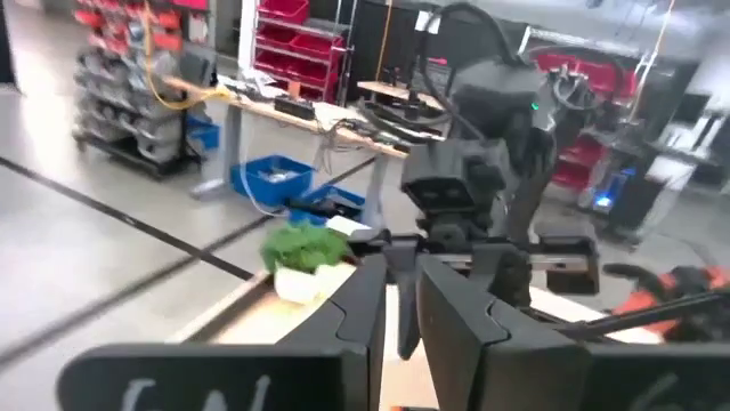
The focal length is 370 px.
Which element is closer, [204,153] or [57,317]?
[57,317]

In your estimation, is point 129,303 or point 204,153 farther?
point 204,153

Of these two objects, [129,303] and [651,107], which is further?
[651,107]

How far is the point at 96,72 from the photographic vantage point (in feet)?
8.612

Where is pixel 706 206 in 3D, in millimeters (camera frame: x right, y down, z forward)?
(3594, -29, 3877)

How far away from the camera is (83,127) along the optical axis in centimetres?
288.3

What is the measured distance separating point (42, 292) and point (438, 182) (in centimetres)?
203.6

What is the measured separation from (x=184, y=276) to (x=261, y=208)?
0.925m

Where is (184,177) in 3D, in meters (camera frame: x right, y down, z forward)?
(-1.453, -0.247, 2.907)

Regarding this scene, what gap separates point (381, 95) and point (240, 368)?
434.4 cm

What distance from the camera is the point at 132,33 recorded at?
2.385 meters

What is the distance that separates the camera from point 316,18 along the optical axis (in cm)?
457.4

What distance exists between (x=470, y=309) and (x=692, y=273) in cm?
235.9

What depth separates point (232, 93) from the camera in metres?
2.279

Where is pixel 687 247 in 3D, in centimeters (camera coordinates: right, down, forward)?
(326.0, 39.2, 372.8)

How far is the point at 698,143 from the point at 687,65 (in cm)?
74.9

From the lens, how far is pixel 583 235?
0.761 ft

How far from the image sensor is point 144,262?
192.3 centimetres

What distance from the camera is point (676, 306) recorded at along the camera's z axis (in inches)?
22.74

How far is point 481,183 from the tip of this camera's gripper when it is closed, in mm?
166

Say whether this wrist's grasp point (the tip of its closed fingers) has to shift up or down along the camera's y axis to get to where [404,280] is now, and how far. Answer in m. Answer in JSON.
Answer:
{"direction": "down", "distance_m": 0.032}

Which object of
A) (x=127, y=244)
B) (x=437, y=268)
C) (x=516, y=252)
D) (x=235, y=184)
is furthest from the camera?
(x=235, y=184)

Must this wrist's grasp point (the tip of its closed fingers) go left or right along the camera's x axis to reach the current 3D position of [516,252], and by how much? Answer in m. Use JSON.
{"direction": "right", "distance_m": 0.085}

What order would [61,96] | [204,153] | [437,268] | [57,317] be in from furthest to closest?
[61,96], [204,153], [57,317], [437,268]

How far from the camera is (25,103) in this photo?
344.3cm

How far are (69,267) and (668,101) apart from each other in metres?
4.740

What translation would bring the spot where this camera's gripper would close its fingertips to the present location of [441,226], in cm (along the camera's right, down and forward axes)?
(4.6, -0.6, 16.9)
